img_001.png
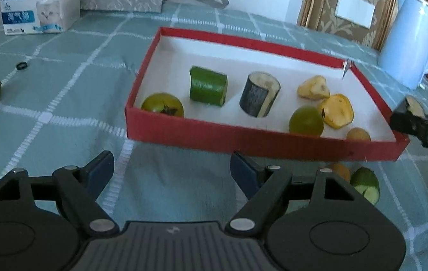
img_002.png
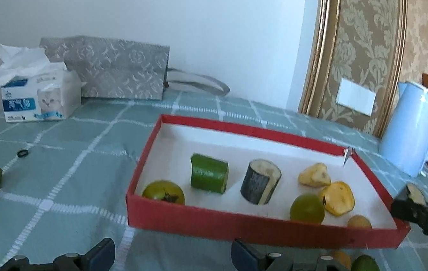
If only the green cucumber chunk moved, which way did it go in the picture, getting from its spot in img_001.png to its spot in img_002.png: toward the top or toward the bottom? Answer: Toward the bottom
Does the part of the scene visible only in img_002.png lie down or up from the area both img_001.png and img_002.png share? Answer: Up
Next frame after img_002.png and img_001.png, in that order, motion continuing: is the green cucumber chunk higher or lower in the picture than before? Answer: Higher
